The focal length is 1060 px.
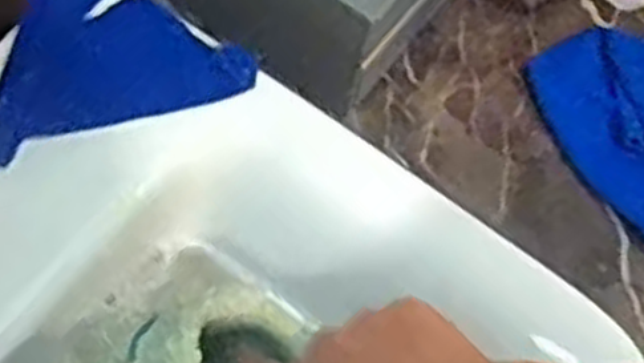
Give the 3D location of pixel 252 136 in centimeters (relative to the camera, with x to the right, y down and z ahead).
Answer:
(-4.1, -2.7, 63.4)

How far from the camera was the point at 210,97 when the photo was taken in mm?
627

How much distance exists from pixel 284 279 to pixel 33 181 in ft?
0.535

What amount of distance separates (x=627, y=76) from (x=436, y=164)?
0.483 ft

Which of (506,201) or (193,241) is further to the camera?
(506,201)

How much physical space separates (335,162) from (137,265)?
0.454ft

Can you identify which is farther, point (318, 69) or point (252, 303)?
point (318, 69)

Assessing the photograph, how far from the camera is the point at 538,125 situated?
2.452 ft

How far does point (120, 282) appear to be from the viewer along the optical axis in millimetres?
651

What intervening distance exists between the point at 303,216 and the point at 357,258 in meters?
0.041

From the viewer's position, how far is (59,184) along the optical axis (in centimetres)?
62.0

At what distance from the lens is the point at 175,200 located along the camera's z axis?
2.123 ft

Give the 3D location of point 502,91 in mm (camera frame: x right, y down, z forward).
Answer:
(126, -63, 757)

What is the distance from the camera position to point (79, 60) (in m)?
0.625

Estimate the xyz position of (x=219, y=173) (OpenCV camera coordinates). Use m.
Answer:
(-0.062, -0.005, 0.641)

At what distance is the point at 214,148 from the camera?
0.636 metres

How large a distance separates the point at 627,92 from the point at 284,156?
26.0cm

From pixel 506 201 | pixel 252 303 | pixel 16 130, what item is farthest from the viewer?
pixel 506 201

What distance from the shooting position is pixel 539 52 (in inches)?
30.24

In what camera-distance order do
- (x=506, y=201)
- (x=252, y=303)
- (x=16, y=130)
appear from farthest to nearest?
(x=506, y=201), (x=16, y=130), (x=252, y=303)

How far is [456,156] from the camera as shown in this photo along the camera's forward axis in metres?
0.737

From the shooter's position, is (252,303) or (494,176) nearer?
(252,303)

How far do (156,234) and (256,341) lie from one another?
7.25 inches
